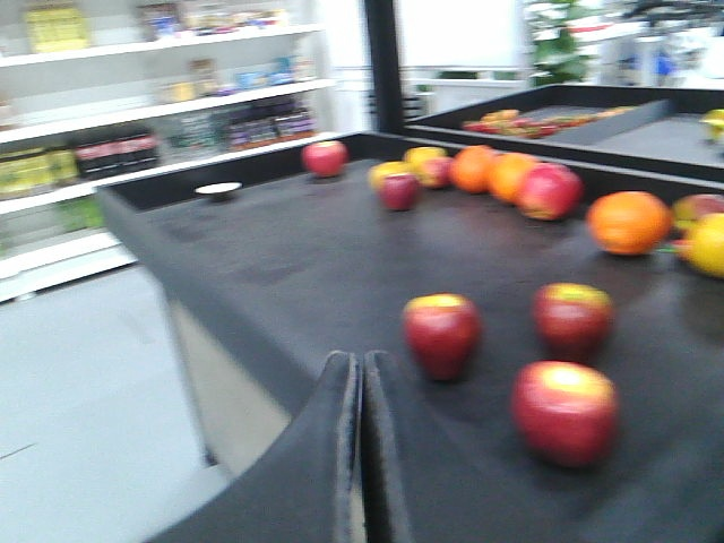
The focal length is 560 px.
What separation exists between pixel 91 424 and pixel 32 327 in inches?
34.38

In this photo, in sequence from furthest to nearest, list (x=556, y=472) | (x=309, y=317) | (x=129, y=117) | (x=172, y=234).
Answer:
(x=129, y=117), (x=172, y=234), (x=309, y=317), (x=556, y=472)

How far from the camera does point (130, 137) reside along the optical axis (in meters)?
2.917

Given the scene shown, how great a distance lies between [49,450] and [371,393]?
6.017ft

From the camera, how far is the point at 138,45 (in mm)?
2757

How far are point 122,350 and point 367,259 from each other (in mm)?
1550

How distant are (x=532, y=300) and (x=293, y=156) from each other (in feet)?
2.911

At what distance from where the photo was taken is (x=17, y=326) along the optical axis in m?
2.374

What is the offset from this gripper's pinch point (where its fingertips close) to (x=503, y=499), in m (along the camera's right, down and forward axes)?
(0.017, -0.001, -0.053)

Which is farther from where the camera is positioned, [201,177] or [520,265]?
[201,177]

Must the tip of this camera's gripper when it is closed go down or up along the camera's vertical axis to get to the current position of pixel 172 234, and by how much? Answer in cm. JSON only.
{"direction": "up", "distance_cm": 7.0}

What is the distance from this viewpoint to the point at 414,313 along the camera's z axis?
0.557 meters

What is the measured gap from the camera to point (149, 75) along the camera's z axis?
3.081 metres

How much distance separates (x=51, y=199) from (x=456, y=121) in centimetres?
198.3

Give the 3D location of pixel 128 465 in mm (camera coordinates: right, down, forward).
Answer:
(-621, 566, 1523)

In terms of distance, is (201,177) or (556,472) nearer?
(556,472)

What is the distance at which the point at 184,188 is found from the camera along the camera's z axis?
1297mm

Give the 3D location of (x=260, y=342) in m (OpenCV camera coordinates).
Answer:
(-0.102, 0.090, 0.578)

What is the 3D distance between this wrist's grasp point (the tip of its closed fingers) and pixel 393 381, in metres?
0.021

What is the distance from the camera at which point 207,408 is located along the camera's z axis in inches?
49.85

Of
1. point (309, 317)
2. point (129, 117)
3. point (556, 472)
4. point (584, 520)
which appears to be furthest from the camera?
point (129, 117)

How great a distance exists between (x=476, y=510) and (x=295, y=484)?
0.072ft

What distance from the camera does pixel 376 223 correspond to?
1.045 metres

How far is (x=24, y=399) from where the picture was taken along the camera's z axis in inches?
73.35

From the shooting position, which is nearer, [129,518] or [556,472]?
[556,472]

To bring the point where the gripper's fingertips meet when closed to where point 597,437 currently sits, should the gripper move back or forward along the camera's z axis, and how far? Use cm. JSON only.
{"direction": "forward", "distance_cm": 29.4}

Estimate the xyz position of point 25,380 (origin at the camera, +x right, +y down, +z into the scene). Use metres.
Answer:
(-1.163, 0.436, 1.974)
